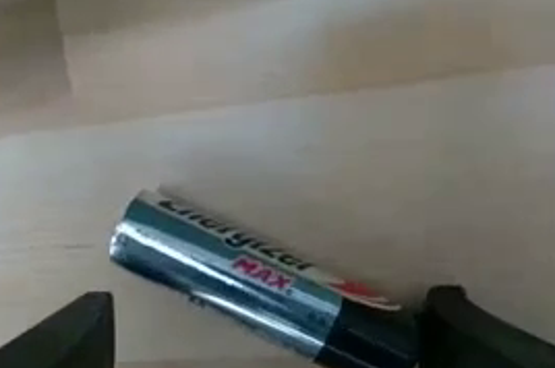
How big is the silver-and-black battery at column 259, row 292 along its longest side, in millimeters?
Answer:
47 millimeters.
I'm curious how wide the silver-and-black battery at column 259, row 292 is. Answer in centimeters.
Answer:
1.2 centimeters.
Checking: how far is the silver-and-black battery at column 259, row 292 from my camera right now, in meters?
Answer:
0.095 meters.
